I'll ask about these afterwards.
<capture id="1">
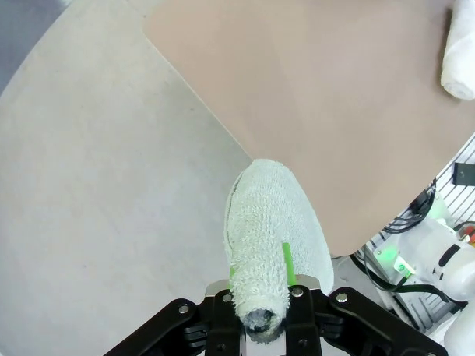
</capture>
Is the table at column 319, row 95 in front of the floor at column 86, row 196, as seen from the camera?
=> Yes.
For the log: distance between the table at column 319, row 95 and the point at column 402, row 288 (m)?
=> About 0.509 meters.
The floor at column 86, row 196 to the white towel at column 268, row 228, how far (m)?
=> About 1.548 meters.
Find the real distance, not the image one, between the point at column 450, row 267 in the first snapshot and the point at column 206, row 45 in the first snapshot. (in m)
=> About 0.614 meters.
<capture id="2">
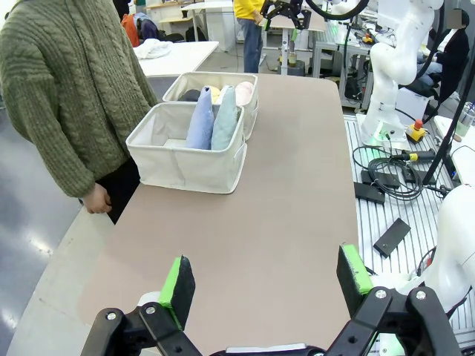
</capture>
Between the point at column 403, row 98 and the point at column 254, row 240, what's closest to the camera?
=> The point at column 254, row 240.
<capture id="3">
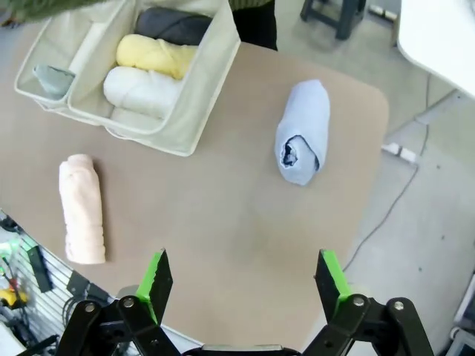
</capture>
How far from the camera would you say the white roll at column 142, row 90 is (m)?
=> About 0.432 meters.
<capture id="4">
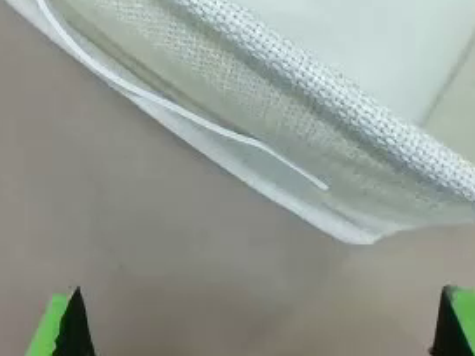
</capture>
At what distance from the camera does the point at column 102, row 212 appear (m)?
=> About 0.249 meters.
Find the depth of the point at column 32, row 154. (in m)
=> About 0.248 meters.
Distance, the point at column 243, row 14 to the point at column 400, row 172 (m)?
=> About 0.046 meters.
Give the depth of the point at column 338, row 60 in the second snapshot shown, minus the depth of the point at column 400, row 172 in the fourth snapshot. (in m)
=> 2.592 meters.
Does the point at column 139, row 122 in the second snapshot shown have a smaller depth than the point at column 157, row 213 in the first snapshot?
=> Yes.
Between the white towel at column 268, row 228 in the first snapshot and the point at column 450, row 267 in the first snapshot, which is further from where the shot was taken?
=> The point at column 450, row 267 in the first snapshot.
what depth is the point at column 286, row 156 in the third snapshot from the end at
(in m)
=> About 0.789 meters.
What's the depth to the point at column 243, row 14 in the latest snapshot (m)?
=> About 0.115 meters.
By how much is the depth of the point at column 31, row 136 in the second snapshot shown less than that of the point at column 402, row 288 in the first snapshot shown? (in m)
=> 0.085 meters.
